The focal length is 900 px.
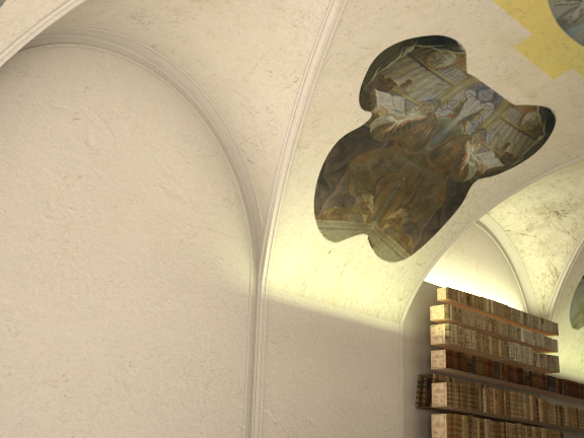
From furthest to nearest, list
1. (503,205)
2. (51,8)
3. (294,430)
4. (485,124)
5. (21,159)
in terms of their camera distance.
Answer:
(503,205) > (485,124) > (294,430) > (21,159) > (51,8)

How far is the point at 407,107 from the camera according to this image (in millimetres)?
11650

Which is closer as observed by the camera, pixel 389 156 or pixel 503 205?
pixel 389 156

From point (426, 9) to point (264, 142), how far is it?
2.61m

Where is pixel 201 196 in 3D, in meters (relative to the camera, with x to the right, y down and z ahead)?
(-1.12, -0.28, 11.17)

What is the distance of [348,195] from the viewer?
12.2 m

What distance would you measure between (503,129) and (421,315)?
3.44m

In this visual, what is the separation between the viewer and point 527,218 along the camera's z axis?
16.4 meters

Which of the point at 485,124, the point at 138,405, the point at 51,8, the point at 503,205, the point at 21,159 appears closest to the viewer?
the point at 51,8

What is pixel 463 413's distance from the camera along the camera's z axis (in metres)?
14.4

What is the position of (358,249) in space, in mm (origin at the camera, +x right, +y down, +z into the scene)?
(945, 437, 12763)

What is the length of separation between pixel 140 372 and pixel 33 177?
95.0 inches

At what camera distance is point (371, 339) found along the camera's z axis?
43.3ft

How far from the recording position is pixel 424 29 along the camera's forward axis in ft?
34.8

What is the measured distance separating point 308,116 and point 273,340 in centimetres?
291

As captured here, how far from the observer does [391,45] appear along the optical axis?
34.9ft

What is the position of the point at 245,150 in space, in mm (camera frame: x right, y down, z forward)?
(-590, -880, 11537)

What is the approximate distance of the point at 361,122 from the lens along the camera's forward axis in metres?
11.5

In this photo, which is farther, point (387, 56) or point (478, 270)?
point (478, 270)

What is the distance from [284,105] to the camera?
10.9 meters

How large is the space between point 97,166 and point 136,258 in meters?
1.11

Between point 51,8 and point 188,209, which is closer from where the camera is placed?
point 51,8

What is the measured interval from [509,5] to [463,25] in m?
0.59
